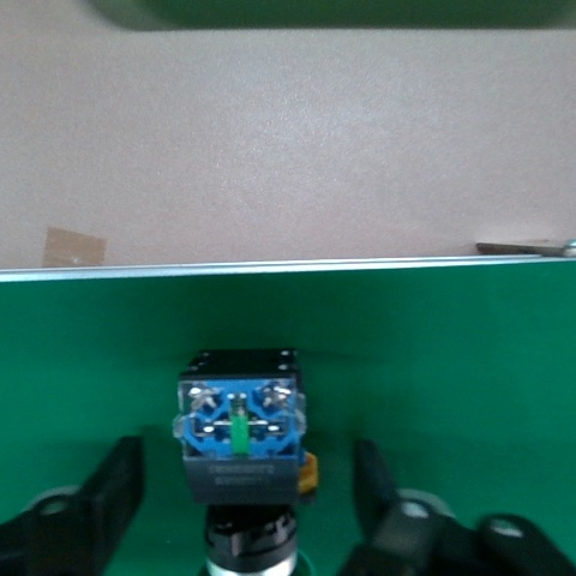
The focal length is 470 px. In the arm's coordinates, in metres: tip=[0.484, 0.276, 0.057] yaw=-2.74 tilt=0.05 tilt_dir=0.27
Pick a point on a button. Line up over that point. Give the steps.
Button: at (239, 438)
Where the gripper would land: (250, 458)
Offset right in the image ≈ 0.001 m
Offset up in the image ≈ 0.022 m
Image right, in the arm's axes = (cos(yaw), sin(yaw)) = (cos(-2.74), sin(-2.74)) = (-0.920, -0.391)
Image up, in the arm's axes = (-sin(yaw), cos(yaw)) = (0.391, -0.920)
Move = offset right × image right + offset up × image up = 0.001 × (-0.920, -0.391) + 0.022 × (0.391, -0.920) = (0.008, -0.021) m
Target = tip + move = (0.484, 0.276) + (0.008, -0.021) = (0.492, 0.255) m
Distance to move = √(0.008² + (-0.021)²) = 0.022 m
Lined up before moving (within 0.02 m)? 0.022 ≥ 0.02, so no
